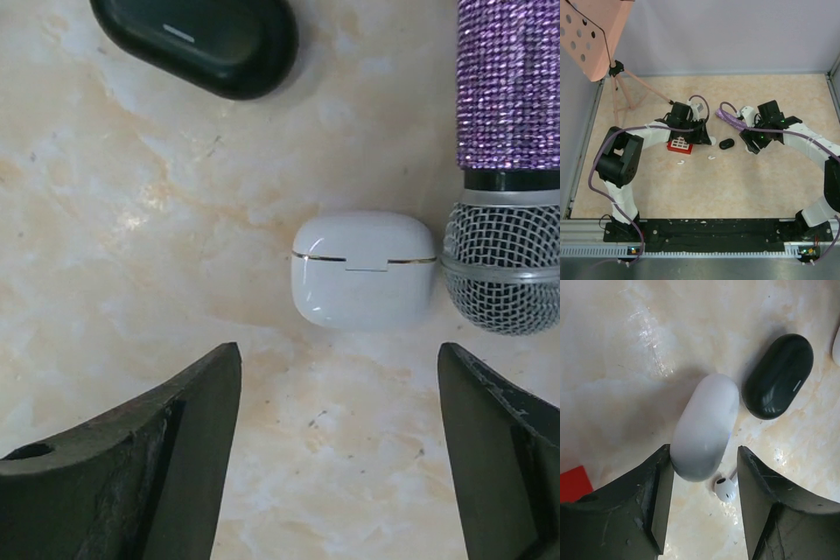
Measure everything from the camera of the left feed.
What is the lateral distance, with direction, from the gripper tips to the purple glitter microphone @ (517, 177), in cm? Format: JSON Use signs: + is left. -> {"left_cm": -5.5}
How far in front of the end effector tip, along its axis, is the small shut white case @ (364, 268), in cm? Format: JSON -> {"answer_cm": 3.8}
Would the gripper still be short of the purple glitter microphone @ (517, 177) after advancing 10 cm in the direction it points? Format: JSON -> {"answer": false}
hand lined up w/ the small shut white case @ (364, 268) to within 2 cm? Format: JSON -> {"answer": true}
